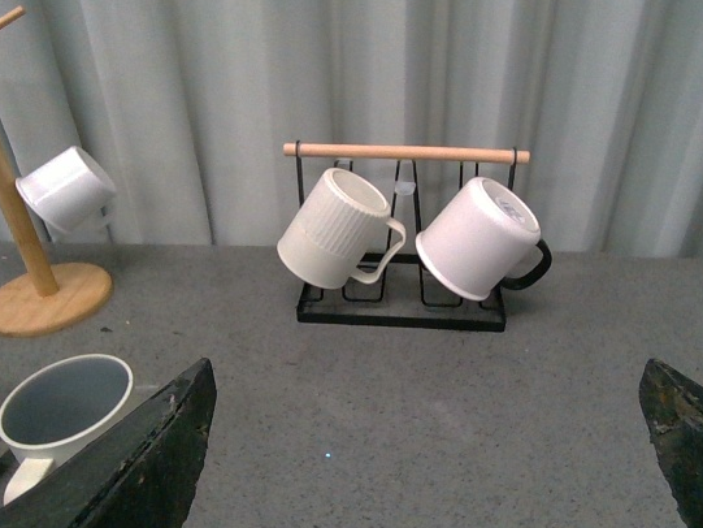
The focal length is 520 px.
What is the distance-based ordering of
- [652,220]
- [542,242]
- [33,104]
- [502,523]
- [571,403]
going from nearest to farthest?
[502,523] → [571,403] → [542,242] → [33,104] → [652,220]

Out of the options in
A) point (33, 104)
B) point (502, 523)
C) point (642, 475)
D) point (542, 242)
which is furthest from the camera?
point (33, 104)

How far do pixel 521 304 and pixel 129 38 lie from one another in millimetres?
528

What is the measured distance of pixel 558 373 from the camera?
490 mm

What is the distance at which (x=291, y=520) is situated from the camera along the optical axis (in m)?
0.374

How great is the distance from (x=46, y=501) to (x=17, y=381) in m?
0.530

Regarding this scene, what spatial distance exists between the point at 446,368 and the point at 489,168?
0.708 feet

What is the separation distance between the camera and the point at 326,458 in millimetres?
418

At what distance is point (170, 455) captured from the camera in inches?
3.22

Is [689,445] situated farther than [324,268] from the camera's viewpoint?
No

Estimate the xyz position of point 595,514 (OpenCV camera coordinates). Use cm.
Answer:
(17.7, 18.2, 36.7)

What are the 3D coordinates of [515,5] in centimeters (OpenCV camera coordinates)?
(17.5, -27.6, 53.8)

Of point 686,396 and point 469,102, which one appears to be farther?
point 469,102

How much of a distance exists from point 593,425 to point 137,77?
1.949 feet

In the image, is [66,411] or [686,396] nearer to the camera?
[686,396]

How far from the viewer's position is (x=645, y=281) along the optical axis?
2.037ft

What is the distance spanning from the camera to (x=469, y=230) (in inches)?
18.37

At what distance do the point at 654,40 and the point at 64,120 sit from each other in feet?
2.311

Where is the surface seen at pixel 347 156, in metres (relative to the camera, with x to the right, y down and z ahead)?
(-0.004, -0.111, 0.533)

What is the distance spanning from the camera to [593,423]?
1.432ft

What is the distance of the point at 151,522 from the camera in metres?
0.078

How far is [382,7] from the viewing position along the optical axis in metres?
0.550

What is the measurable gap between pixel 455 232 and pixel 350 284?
7.18 inches
